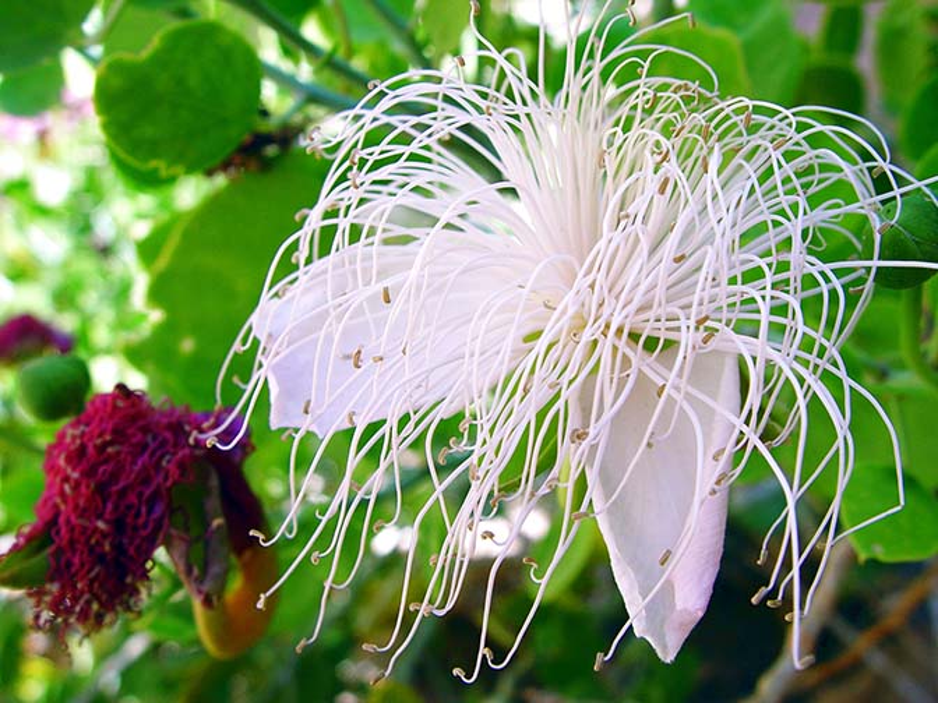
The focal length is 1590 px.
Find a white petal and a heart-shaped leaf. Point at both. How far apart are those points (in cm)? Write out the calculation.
White petal: at (669, 500), depth ≈ 16.1 cm
Heart-shaped leaf: at (180, 98), depth ≈ 19.4 cm
Gap in the image plane ≈ 7.2 cm
Depth gap = 19.4 − 16.1 = 3.3 cm
Distance = √(gap in the image plane² + depth gap²) = √(7.2² + 3.3²) = 7.9 cm
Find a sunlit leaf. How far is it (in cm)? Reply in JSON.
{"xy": [218, 274], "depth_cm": 20.9}
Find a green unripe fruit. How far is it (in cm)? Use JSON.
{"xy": [53, 387], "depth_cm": 20.4}
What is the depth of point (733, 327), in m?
0.166
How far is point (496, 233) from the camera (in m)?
0.185
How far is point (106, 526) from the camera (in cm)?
18.3
